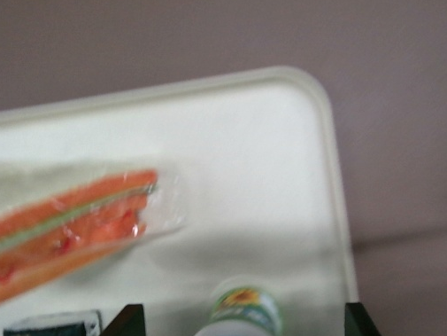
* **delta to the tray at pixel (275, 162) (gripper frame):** right: 1.3 cm, up: 6.1 cm, forward: 9.4 cm
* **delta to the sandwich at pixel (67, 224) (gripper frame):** left: 9.8 cm, up: 3.1 cm, forward: 2.8 cm
